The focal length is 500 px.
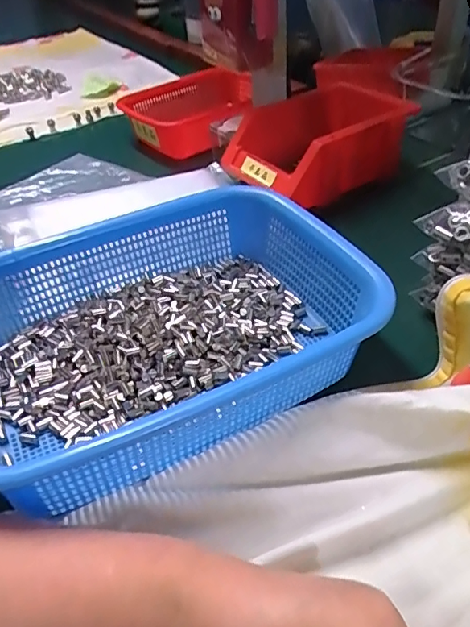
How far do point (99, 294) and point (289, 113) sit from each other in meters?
0.31

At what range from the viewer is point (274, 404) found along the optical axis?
1.029 feet

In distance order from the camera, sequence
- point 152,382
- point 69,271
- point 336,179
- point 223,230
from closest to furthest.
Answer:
point 152,382
point 69,271
point 223,230
point 336,179

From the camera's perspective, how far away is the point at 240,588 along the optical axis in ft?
0.65

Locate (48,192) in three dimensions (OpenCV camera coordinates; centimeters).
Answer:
(-23.4, -15.2, 62.2)

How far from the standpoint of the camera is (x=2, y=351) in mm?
380

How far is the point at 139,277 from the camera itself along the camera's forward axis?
42.8 centimetres

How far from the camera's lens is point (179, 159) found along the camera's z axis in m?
0.68

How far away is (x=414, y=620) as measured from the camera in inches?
9.54

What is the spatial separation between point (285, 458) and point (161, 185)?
39.2cm

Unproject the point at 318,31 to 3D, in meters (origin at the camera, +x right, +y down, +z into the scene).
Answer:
(0.139, -0.470, 0.825)

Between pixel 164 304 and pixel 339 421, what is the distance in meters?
0.17

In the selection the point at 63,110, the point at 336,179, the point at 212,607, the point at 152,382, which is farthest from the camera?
the point at 63,110

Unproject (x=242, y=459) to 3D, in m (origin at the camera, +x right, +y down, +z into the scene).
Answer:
(0.004, 0.085, 0.289)

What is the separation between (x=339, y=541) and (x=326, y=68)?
667 mm

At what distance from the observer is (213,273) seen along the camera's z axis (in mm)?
436

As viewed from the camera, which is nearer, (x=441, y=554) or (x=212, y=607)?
(x=212, y=607)

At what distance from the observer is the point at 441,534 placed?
27.3 cm

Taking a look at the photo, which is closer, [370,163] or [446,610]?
[446,610]

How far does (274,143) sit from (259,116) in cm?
4.3

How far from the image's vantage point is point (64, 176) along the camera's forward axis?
0.64 m

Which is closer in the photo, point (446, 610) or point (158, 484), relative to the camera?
point (446, 610)
